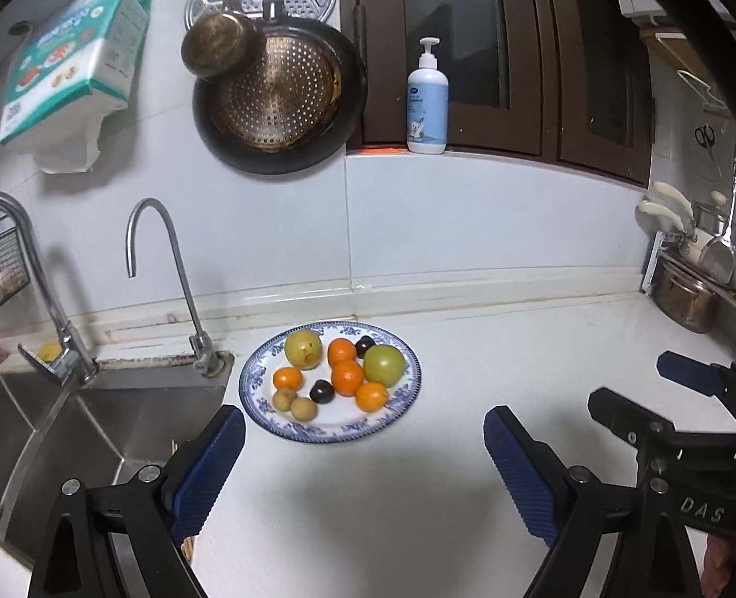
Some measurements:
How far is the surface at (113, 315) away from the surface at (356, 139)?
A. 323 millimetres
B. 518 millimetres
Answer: B
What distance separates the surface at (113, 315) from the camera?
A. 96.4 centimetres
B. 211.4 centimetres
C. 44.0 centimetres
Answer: C
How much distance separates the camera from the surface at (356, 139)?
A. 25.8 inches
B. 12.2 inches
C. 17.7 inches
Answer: C
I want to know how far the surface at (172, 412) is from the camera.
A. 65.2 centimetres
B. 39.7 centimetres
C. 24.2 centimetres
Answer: B
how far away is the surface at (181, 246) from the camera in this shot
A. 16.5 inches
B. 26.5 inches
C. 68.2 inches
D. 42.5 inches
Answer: A
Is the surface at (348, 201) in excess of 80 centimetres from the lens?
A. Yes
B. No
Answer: B
